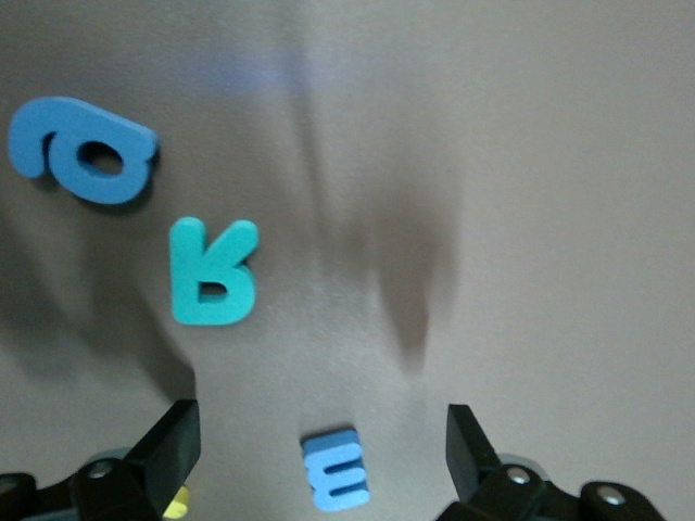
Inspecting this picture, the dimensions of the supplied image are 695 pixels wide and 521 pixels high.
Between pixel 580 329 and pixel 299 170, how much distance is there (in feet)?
0.448

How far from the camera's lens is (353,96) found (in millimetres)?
126

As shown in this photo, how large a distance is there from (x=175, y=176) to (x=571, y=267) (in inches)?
5.83

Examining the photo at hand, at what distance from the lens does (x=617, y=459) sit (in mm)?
219

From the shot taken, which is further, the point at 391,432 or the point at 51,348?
the point at 391,432

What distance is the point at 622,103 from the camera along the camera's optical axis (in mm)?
143

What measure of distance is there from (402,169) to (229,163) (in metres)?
0.054

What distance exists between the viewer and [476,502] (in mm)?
90

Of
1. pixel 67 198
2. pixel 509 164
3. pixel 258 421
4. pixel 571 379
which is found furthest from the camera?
pixel 571 379

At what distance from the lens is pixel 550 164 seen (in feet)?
0.481

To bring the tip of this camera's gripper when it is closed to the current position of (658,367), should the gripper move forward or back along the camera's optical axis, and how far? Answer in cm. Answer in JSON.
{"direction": "forward", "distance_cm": 3.4}

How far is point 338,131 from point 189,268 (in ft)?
0.203

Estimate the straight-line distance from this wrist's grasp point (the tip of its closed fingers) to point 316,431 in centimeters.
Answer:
1.1

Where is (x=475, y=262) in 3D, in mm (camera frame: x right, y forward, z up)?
(46, 156, 1)

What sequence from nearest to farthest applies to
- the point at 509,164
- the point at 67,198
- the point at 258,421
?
the point at 67,198 < the point at 509,164 < the point at 258,421

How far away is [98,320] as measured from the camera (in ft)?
0.449

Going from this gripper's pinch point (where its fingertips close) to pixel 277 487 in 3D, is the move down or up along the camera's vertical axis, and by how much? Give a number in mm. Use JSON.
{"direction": "down", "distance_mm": 34}

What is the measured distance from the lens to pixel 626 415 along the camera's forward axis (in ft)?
0.679

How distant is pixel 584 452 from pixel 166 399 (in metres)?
0.200

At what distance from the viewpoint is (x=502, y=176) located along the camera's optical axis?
0.145 metres

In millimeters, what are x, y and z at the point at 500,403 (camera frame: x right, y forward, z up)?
(66, 186, -61)

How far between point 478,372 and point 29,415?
168 mm

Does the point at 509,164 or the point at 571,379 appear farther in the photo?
the point at 571,379

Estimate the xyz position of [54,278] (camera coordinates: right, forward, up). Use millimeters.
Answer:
(-92, 129, -4)

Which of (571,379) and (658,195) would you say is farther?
(571,379)

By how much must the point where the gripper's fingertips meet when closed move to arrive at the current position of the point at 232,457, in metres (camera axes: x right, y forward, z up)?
(-0.037, 0.005, -0.016)

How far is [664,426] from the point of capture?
21.6cm
